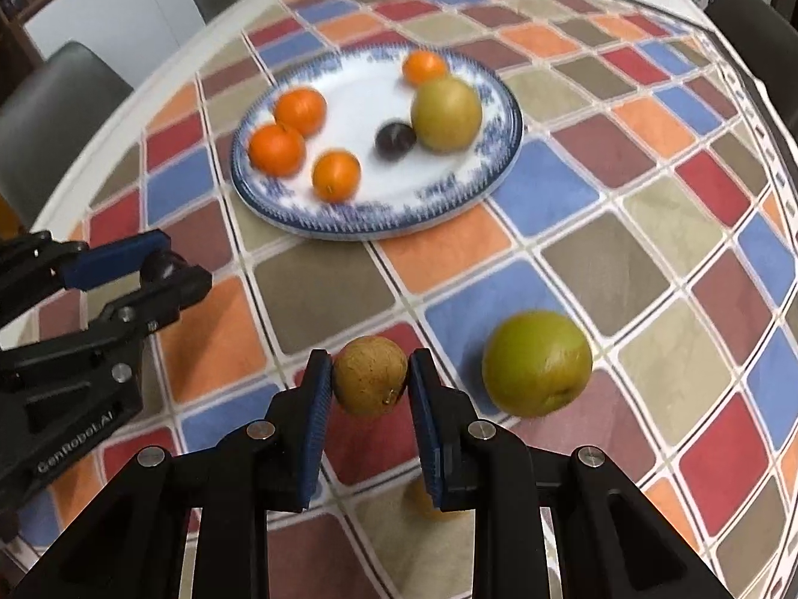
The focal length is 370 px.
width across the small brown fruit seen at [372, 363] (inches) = 0.9
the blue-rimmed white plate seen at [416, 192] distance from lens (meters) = 0.220
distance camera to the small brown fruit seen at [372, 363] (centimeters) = 10.9
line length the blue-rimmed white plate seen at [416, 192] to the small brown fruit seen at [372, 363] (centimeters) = 13.5
